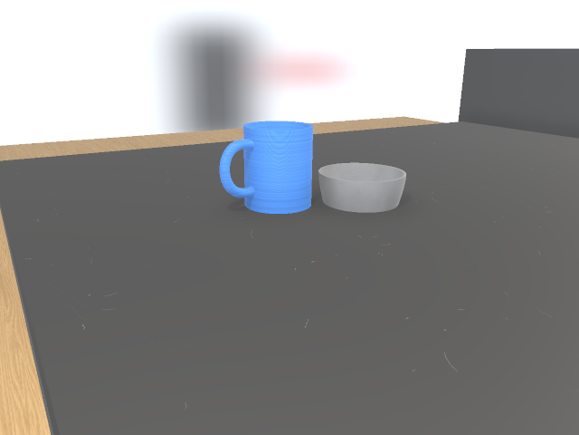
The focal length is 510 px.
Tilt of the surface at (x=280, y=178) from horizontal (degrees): 90
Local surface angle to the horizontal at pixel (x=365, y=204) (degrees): 77
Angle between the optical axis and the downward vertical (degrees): 72
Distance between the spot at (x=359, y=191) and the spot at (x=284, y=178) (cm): 7.6
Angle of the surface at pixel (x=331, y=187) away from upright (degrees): 8
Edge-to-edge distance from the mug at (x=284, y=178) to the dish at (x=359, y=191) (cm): 0.9
